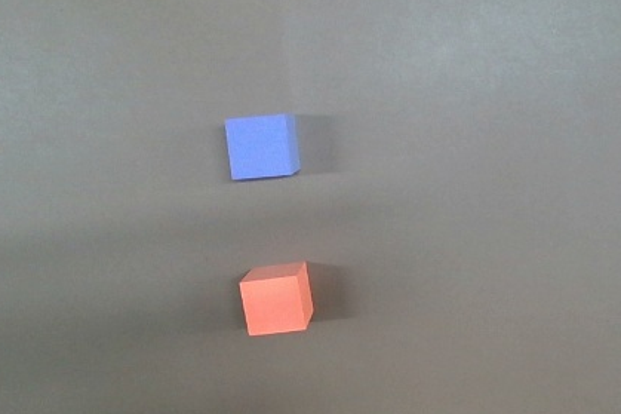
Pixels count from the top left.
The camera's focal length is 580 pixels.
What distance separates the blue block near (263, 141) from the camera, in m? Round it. approx. 0.57 m
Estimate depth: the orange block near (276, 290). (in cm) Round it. approx. 60 cm
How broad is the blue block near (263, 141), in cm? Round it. approx. 7 cm
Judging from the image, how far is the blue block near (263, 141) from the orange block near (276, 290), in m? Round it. approx. 0.15 m
